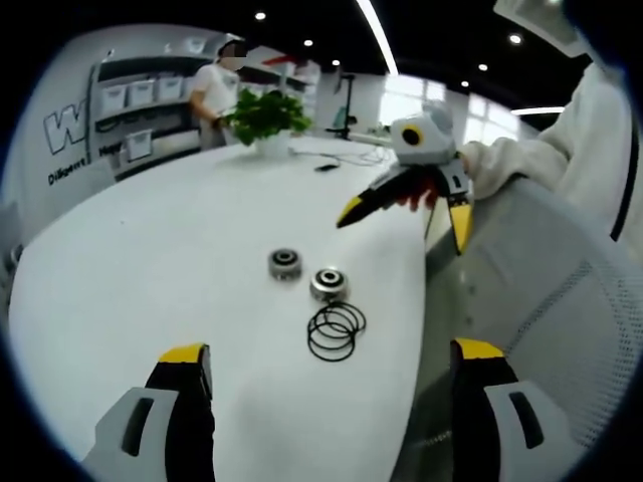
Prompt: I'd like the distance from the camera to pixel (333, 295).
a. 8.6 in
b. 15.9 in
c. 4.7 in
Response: a. 8.6 in

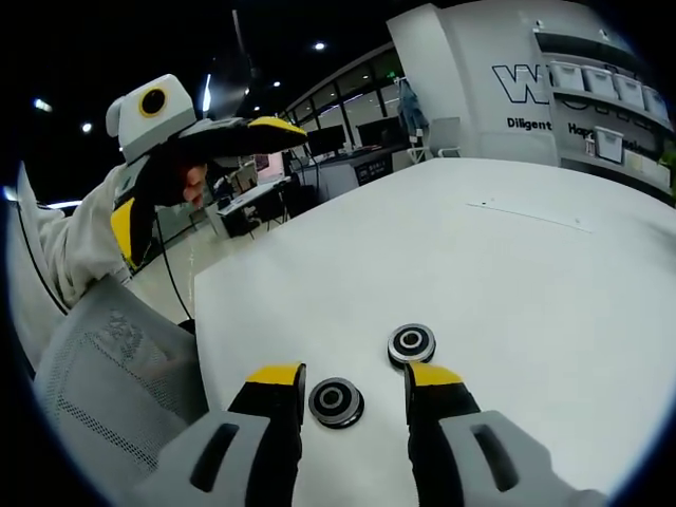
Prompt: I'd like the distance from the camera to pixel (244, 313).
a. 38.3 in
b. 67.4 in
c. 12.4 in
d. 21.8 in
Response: c. 12.4 in

